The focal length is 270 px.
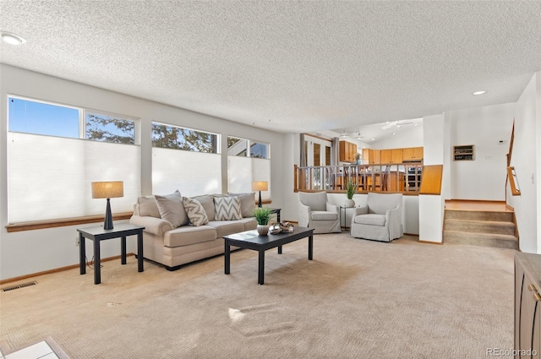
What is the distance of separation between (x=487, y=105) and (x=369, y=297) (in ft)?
14.1

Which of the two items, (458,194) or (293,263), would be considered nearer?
(293,263)

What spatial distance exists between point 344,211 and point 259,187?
2.19 m

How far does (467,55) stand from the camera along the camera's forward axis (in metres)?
2.83

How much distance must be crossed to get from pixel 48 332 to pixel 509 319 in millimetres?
3686

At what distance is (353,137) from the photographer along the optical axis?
10.1 metres

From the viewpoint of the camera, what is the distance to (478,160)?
7.33 meters

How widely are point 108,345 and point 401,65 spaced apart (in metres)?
3.81

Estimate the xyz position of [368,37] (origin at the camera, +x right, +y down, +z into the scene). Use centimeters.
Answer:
(90, -131, 249)

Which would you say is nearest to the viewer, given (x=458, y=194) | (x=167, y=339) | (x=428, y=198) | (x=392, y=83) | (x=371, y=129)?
(x=167, y=339)

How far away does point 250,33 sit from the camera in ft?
7.90

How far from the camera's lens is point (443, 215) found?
529 cm

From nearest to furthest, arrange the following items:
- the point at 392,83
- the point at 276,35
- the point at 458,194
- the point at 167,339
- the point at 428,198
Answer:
the point at 167,339
the point at 276,35
the point at 392,83
the point at 428,198
the point at 458,194

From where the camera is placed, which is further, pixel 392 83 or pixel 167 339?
pixel 392 83

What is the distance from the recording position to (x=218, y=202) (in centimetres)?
470

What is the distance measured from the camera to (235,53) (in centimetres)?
280

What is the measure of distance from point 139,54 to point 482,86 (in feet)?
14.5

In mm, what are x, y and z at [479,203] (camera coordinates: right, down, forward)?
(5390, 610, 6961)

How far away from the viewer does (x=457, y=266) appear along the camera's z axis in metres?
3.65

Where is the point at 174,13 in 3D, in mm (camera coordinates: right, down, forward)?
(-756, -1305, 2129)

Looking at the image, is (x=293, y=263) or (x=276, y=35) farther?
(x=293, y=263)

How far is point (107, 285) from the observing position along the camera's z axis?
9.82 ft

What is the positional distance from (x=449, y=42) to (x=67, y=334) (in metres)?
4.12
